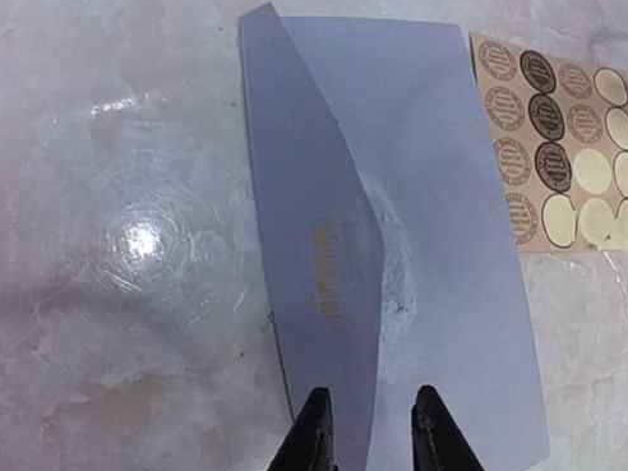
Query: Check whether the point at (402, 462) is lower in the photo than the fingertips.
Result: yes
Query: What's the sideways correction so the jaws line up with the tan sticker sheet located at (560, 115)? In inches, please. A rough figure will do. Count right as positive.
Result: +4
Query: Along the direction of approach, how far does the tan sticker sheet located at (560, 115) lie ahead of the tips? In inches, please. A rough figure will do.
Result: 6
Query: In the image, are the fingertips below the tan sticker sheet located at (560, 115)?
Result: yes
